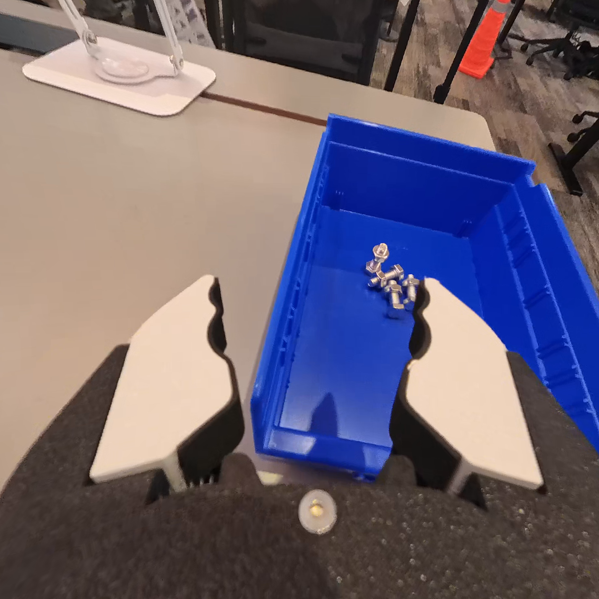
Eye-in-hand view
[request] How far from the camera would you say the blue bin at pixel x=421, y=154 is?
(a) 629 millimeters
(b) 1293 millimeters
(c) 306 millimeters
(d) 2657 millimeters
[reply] (c)
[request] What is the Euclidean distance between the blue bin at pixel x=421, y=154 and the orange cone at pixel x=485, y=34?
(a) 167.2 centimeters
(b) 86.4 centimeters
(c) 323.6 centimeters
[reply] (c)
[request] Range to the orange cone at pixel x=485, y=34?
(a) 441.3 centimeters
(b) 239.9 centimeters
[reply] (b)
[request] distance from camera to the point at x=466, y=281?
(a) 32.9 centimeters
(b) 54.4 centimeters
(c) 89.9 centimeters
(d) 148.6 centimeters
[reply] (a)
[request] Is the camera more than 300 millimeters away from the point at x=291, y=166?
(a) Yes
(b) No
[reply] (a)
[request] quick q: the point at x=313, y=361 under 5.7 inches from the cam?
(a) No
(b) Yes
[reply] (a)
